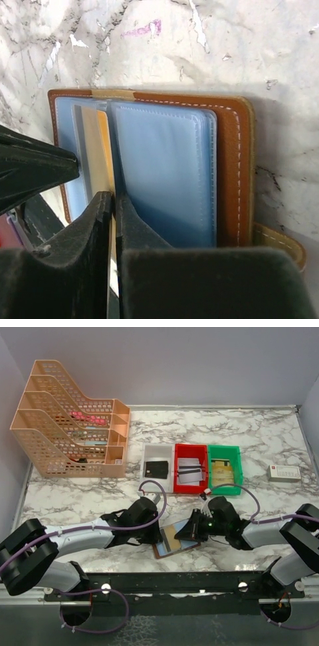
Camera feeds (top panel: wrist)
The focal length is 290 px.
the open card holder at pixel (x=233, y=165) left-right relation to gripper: right
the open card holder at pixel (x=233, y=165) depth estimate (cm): 9.6
